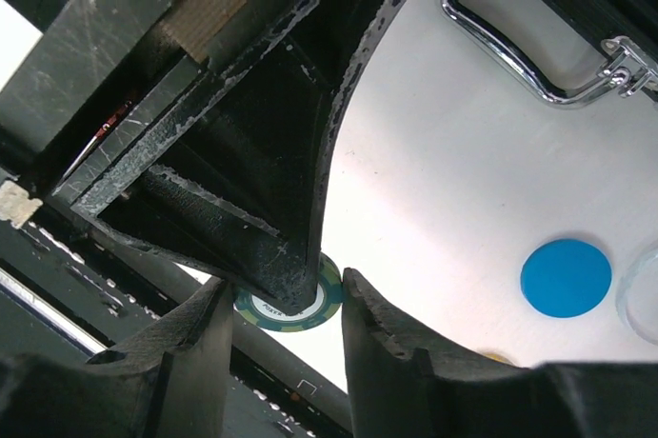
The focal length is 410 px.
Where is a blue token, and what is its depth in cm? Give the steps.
Pixel: (567, 275)
Opposite edges: (521, 278), (610, 278)
Span in pixels = 610 - 521 = 89 px
Real span ≈ 5.2 cm
Distance = focal length × real span / span in pixels = 410 × 5.2 / 89 = 24.0 cm
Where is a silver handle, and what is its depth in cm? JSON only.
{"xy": [630, 71], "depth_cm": 19.1}
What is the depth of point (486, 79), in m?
0.231
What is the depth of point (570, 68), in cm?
22.1
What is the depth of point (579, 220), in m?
0.244
